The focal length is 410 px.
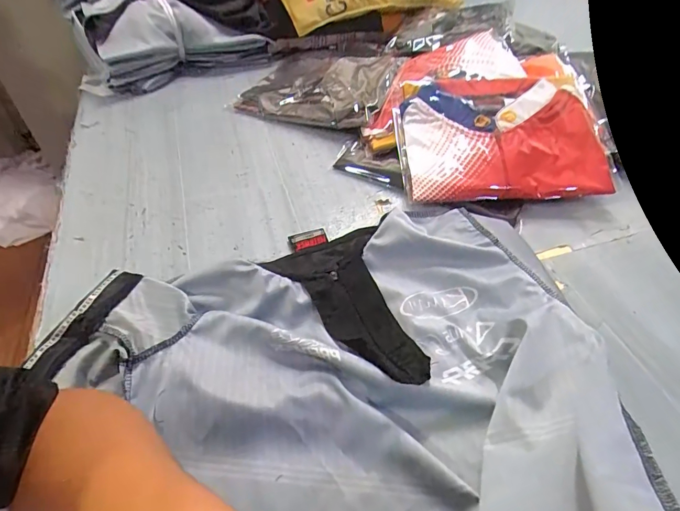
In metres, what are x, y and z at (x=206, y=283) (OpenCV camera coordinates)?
(-0.126, 0.026, 0.387)

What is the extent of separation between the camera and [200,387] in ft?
1.055

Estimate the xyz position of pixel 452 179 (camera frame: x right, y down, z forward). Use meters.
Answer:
(0.139, -0.094, 0.508)

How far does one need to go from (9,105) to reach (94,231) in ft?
4.489

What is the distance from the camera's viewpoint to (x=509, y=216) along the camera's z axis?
19.75 inches

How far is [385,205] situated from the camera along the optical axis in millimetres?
514

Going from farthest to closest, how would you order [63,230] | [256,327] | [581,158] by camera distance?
[581,158] → [63,230] → [256,327]

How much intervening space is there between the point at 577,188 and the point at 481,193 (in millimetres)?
122

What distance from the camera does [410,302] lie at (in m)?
0.386

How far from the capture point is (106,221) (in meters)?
0.483

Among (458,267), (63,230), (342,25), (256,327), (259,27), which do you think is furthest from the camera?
(342,25)

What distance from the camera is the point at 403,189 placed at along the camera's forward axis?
51.2 centimetres

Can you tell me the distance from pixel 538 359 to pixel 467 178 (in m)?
0.256

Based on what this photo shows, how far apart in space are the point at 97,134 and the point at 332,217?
0.422 m

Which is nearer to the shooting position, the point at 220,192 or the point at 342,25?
the point at 220,192

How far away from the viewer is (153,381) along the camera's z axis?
0.322 metres

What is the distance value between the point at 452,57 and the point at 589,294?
486mm

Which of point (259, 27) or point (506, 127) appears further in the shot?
point (259, 27)

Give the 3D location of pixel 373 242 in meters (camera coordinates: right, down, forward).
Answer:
(0.034, -0.014, 0.416)

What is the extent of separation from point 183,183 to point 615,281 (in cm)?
52.2

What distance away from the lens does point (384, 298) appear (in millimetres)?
390

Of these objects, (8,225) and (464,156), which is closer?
(464,156)

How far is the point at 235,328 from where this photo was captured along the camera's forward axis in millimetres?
353
